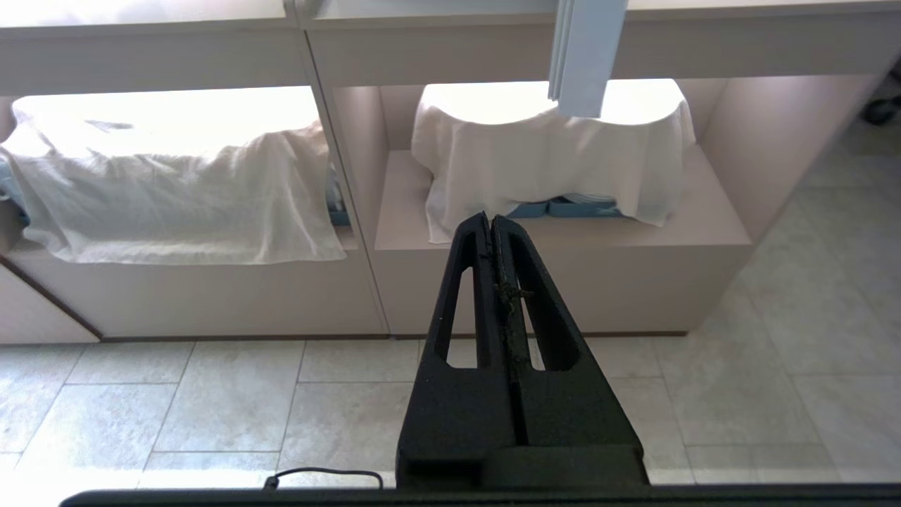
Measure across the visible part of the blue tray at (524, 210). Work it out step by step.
Real size ≈ 8.4 cm
Endpoints: (510, 212), (546, 208)
Apparent size = √((546 - 510)² + (212 - 208)²) = 36 px
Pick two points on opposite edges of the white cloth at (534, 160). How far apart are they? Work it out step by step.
Real size ≈ 54.1 cm
Endpoints: (422, 164), (681, 157)
Apparent size = √((681 - 422)² + (164 - 157)²) = 259 px
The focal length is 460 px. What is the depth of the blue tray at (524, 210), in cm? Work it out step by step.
Depth = focal length × real size / apparent size = 460 × 8.4 / 36 = 107.3 cm
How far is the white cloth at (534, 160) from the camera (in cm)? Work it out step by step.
Depth = focal length × real size / apparent size = 460 × 54.1 / 259 = 96.1 cm
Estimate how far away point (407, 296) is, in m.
1.14
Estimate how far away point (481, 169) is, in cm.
92.9
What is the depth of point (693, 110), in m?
1.12
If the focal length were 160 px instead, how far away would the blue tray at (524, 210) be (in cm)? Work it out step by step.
Depth = focal length × real size / apparent size = 160 × 8.4 / 36 = 37.3 cm
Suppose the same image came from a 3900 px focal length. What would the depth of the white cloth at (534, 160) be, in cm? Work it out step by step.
Depth = focal length × real size / apparent size = 3900 × 54.1 / 259 = 814.6 cm
